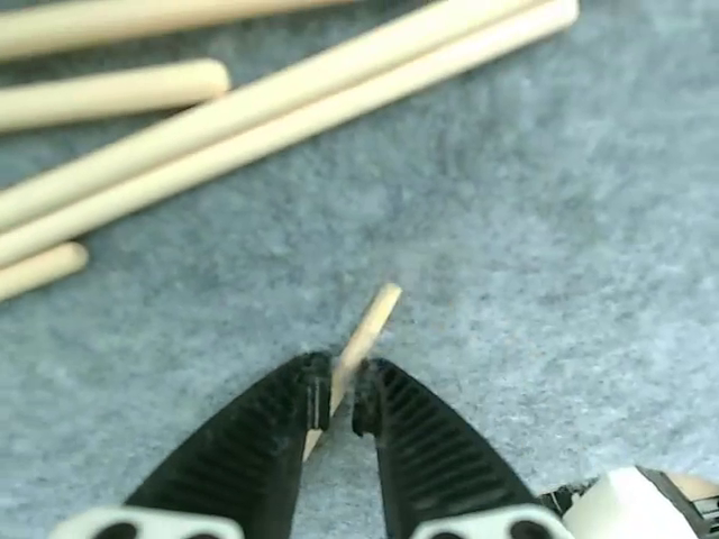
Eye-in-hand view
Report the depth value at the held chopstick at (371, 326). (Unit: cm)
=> roughly 11.4 centimetres
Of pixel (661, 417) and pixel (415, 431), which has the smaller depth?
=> pixel (415, 431)
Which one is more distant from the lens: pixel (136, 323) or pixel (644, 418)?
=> pixel (644, 418)
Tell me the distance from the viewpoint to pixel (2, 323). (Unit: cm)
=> roughly 10.4 centimetres
